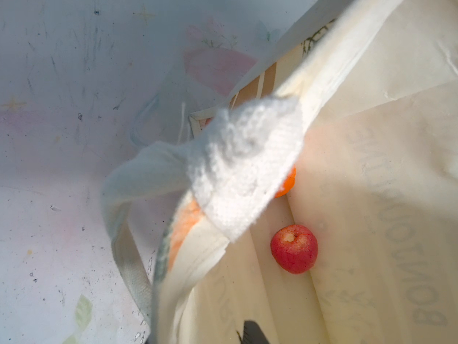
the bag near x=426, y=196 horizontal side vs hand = right
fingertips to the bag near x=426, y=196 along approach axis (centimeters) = 12.2
